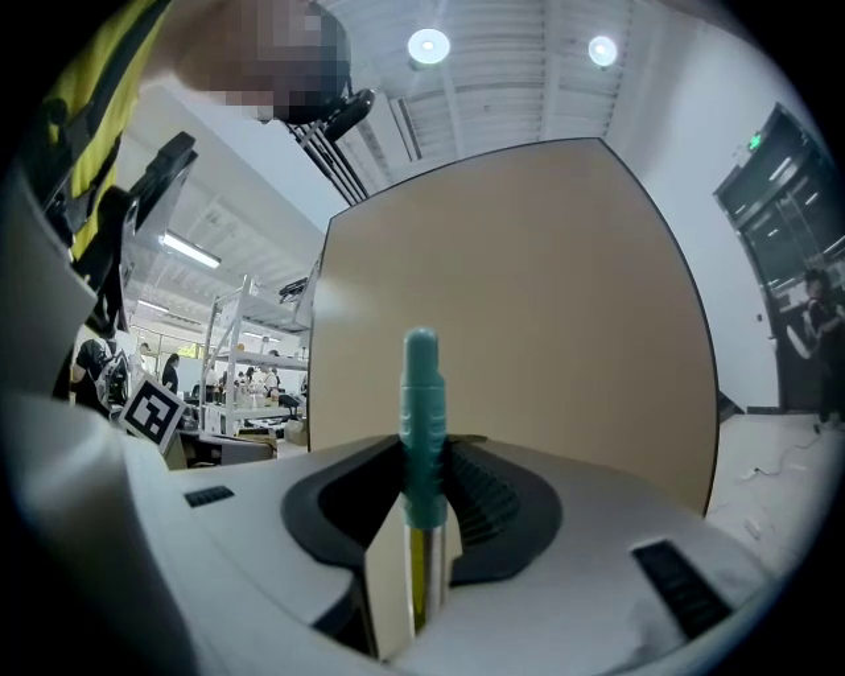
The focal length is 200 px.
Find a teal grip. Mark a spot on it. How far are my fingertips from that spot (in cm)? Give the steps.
Where the fingertips would meet: pixel (411, 428), depth ≈ 10.7 cm
Teal grip: pixel (420, 391), depth ≈ 9.4 cm
Forward = object depth − fingertip depth = 9.4 − 10.7 = -1.3 cm
Right of the fingertips ≈ 0.6 cm
Down from the fingertips ≈ -2.5 cm
Total distance = √(forward² + right² + down²) = √((-1.3)² + 0.6² + (-2.5)²) = 2.9 cm
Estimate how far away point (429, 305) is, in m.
0.386
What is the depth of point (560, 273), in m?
0.297
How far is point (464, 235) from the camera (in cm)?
38.6
